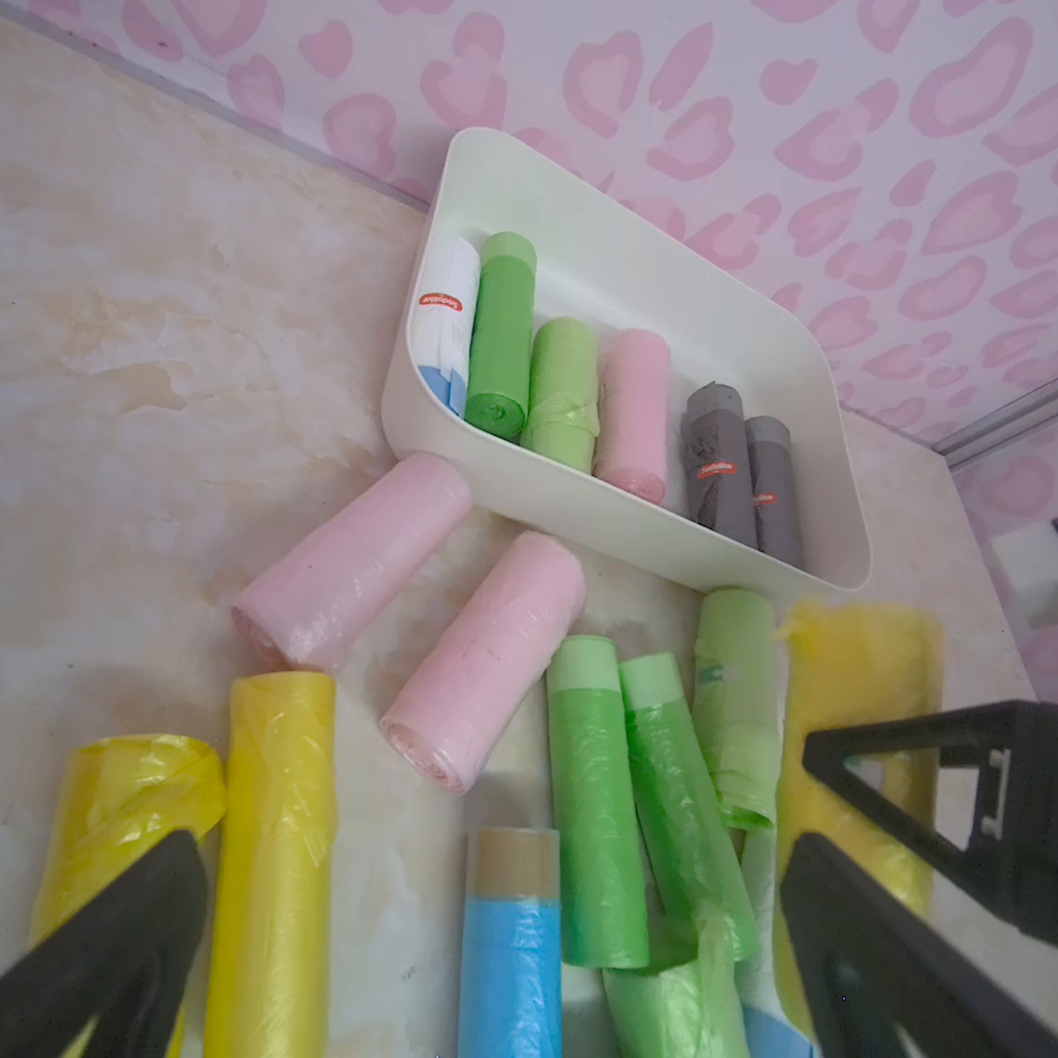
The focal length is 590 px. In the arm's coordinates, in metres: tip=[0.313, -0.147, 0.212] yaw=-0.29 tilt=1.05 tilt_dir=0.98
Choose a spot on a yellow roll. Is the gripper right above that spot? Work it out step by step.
Yellow roll: pixel (267, 1001)
Spot straight below the gripper: (294, 874)
Offset right in the image ≈ -0.003 m
Offset up in the image ≈ -0.036 m
Image right, in the arm's axes = (cos(yaw), sin(yaw)) = (cos(-0.29), sin(-0.29)) = (0.958, -0.286)
Image up, in the arm's axes = (-sin(yaw), cos(yaw)) = (0.286, 0.958)
Move = offset right * image right + offset up * image up = -0.003 * (0.958, -0.286) + (-0.036) * (0.286, 0.958) = (-0.013, -0.034) m
Target = tip + move = (0.313, -0.147) + (-0.013, -0.034) = (0.300, -0.181) m
Length of the move = sqrt((-0.013)^2 + (-0.034)^2) = 0.036 m
Lined up (within 0.02 m)? 0.036 >= 0.02, so no
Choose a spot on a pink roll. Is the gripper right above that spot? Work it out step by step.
Pink roll: pixel (443, 725)
Spot straight below the gripper: (294, 874)
Offset right in the image ≈ 0.057 m
Offset up in the image ≈ 0.055 m
Image right, in the arm's axes = (cos(yaw), sin(yaw)) = (cos(-0.29), sin(-0.29)) = (0.958, -0.286)
Image up, in the arm's axes = (-sin(yaw), cos(yaw)) = (0.286, 0.958)
Move = offset right * image right + offset up * image up = 0.057 * (0.958, -0.286) + 0.055 * (0.286, 0.958) = (0.070, 0.036) m
Target = tip + move = (0.313, -0.147) + (0.070, 0.036) = (0.383, -0.111) m
Length of the move = sqrt(0.070^2 + 0.036^2) = 0.079 m
Lined up (within 0.02 m)? 0.079 >= 0.02, so no
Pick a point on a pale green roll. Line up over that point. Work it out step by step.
Pale green roll: pixel (737, 644)
Spot straight below the gripper: (294, 874)
Offset right in the image ≈ 0.258 m
Offset up in the image ≈ 0.120 m
Image right, in the arm's axes = (cos(yaw), sin(yaw)) = (cos(-0.29), sin(-0.29)) = (0.958, -0.286)
Image up, in the arm's axes = (-sin(yaw), cos(yaw)) = (0.286, 0.958)
Move = offset right * image right + offset up * image up = 0.258 * (0.958, -0.286) + 0.120 * (0.286, 0.958) = (0.281, 0.041) m
Target = tip + move = (0.313, -0.147) + (0.281, 0.041) = (0.594, -0.106) m
Length of the move = sqrt(0.281^2 + 0.041^2) = 0.284 m
Lined up before the move (within 0.02 m)? 0.284 >= 0.02, so no
